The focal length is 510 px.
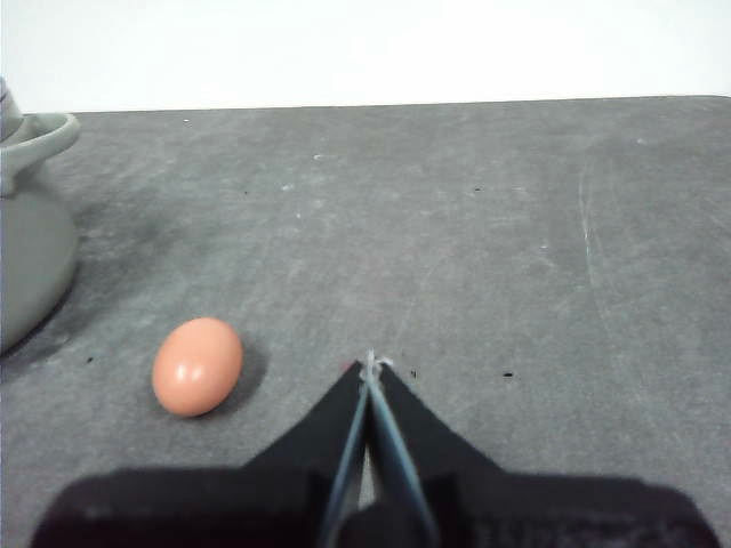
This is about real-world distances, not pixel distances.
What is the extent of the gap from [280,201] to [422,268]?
0.176m

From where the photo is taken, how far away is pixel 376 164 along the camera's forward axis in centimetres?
54.8

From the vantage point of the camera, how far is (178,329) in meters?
0.282

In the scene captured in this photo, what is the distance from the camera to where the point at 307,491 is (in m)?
0.055

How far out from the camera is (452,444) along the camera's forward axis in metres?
0.088

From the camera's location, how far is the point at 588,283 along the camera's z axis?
13.91 inches

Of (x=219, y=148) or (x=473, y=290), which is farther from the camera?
(x=219, y=148)

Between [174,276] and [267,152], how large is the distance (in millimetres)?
254

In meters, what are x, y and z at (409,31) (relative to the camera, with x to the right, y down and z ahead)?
(0.045, -0.310, 0.664)

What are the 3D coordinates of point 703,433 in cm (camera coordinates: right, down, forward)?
(15.9, 7.8, 24.9)

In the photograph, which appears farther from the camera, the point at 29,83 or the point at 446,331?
the point at 29,83

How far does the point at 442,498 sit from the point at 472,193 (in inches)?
17.19

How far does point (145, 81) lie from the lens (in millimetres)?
728

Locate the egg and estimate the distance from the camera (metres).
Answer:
(197, 367), 0.259 metres

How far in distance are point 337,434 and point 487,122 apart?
2.005 feet

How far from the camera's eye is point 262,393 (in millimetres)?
286

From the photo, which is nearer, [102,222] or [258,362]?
[258,362]

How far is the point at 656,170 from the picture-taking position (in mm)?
498
